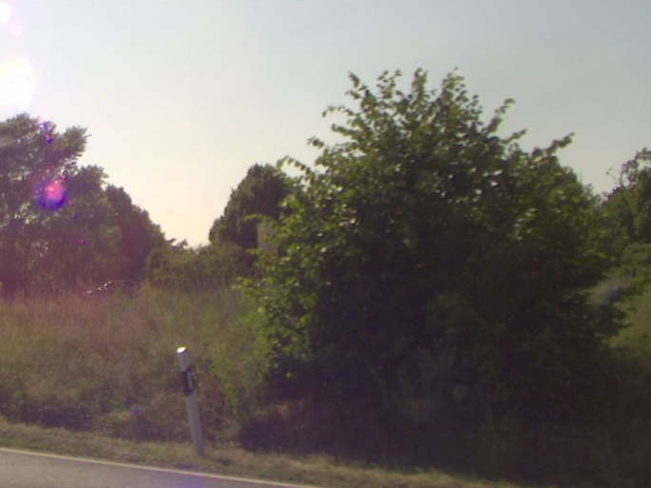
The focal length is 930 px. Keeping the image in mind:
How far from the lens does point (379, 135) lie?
10.9 meters

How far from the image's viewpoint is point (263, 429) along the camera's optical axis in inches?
438

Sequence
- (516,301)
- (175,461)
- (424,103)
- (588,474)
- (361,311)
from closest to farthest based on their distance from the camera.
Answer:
(175,461)
(588,474)
(516,301)
(361,311)
(424,103)

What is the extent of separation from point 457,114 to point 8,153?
1396 inches

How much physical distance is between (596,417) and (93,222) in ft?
131

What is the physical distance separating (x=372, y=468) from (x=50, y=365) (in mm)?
5561

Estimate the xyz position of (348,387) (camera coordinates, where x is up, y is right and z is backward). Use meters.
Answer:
(-1.50, 0.22, -10.42)

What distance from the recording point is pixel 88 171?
155ft

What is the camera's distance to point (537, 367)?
9867 mm

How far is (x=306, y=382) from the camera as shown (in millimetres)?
11554

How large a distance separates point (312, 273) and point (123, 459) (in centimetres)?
314

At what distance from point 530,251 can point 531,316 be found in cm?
112

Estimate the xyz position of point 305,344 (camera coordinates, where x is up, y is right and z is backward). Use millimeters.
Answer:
(-1098, -239, -10852)

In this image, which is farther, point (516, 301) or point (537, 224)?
point (537, 224)

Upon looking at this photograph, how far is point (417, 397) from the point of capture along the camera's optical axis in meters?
9.74

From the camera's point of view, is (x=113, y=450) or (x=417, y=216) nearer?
(x=113, y=450)

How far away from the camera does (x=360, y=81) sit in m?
12.0

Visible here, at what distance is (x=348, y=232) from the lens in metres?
10.8

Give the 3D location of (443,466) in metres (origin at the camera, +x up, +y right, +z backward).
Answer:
(-2.19, 1.15, -10.00)

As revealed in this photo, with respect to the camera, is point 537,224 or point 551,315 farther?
point 537,224

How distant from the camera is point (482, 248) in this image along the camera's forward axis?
10516 mm

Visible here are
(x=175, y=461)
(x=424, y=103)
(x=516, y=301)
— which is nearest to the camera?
(x=175, y=461)

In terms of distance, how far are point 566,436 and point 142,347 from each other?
19.4ft
